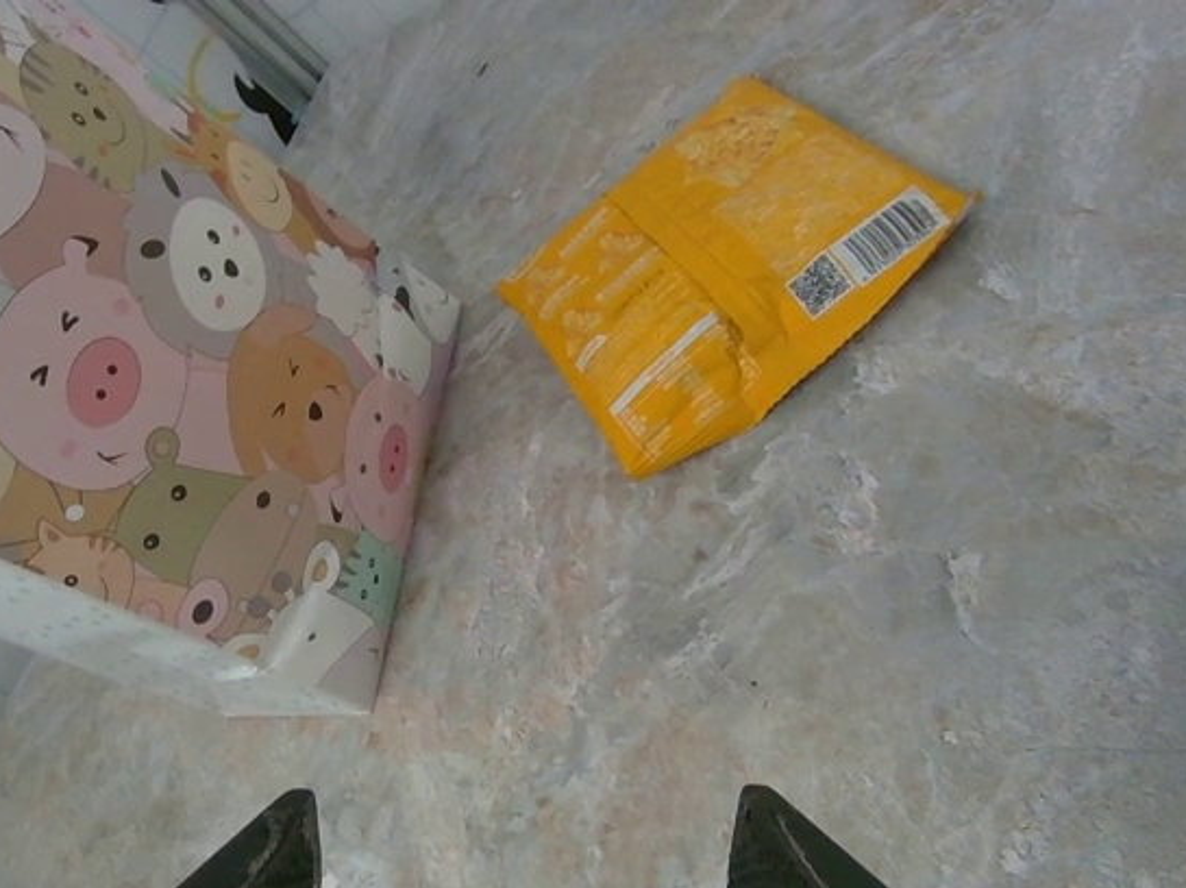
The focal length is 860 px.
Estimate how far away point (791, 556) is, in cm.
25.1
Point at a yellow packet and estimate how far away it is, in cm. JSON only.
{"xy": [764, 233], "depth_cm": 28.1}
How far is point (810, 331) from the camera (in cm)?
26.8
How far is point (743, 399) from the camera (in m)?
0.28
